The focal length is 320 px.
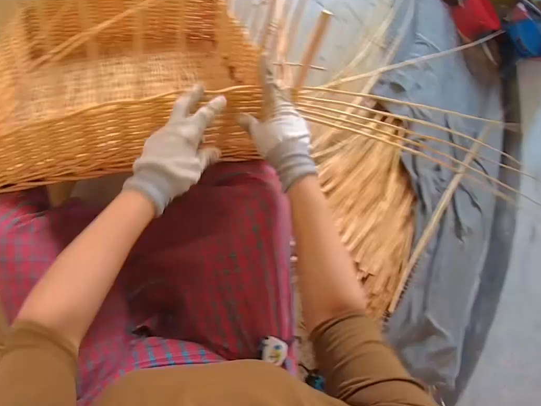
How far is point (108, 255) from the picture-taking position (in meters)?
0.314

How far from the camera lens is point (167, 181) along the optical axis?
1.241 ft

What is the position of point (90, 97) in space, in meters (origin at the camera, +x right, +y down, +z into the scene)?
(-0.384, -0.246, 0.606)

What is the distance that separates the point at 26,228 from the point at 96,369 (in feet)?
0.806

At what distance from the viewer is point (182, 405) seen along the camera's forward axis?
0.211m

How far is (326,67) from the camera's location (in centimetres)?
104.4

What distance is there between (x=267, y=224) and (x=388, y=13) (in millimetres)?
1279

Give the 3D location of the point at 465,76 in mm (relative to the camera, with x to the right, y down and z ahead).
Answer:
(1006, -634, 1302)

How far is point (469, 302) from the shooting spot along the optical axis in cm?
113.2

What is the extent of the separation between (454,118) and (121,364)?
1.471 metres

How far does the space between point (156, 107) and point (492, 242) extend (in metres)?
1.443

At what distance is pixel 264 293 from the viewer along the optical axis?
1.606 feet

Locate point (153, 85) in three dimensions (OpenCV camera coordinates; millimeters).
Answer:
(-257, -278, 675)

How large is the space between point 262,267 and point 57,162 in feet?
1.224

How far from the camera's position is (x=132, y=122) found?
45.1 cm

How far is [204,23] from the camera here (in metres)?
0.808

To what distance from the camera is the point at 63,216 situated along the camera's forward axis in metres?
0.491
